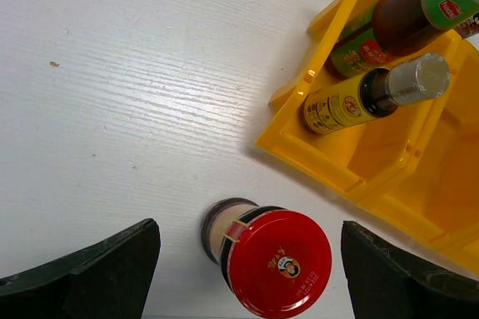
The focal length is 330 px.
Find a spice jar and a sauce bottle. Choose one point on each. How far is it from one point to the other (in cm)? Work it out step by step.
Spice jar: at (271, 251), depth ≈ 19.1 cm
Sauce bottle: at (371, 96), depth ≈ 23.4 cm
Gap in the image plane ≈ 12.7 cm
Depth gap = 23.4 - 19.1 = 4.3 cm
Straight-line distance = sqrt(gap in the image plane^2 + depth gap^2) = sqrt(12.7^2 + 4.3^2) = 13.4 cm
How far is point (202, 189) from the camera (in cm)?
31.0
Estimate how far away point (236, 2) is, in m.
0.313
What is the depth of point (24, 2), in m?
0.259
